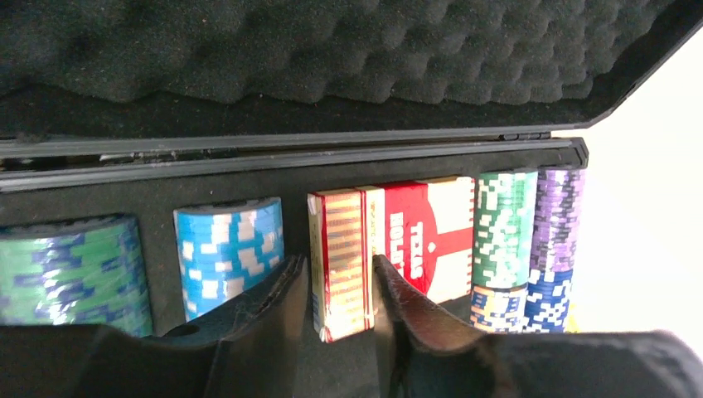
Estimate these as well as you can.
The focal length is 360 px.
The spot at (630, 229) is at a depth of 41.6 cm.
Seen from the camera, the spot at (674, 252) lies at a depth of 49.1 cm.
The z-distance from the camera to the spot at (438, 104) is 18.0 cm.
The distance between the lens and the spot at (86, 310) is 10.9 cm.
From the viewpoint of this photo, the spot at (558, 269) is 23.2 cm away.
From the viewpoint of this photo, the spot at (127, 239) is 11.6 cm away.
